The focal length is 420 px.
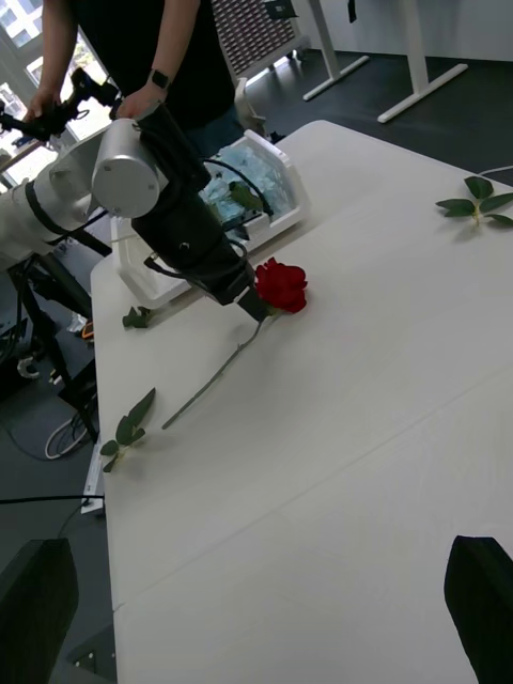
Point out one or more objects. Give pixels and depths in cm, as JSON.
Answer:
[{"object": "rose", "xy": [282, 285], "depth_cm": 62.3}]

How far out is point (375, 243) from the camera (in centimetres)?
66.5

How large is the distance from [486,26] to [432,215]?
244.0cm

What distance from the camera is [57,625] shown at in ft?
0.31

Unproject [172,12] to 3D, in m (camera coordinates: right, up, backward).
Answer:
(-0.202, 0.852, -1.067)

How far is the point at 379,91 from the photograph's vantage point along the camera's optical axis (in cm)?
285.2

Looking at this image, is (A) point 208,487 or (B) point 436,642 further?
(A) point 208,487

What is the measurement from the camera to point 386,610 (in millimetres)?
349

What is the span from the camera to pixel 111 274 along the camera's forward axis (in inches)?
41.23

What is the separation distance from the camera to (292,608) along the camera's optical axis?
0.38m

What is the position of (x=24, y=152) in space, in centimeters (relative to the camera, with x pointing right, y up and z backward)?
(-210.1, 177.1, -384.5)

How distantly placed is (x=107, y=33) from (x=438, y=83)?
6.997 feet

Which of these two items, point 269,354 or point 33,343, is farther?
point 33,343

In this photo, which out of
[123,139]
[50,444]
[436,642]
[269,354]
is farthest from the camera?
[50,444]

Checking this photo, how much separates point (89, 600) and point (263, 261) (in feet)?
4.20

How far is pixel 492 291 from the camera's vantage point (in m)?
0.51

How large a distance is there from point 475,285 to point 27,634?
0.56m

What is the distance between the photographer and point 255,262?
785 millimetres
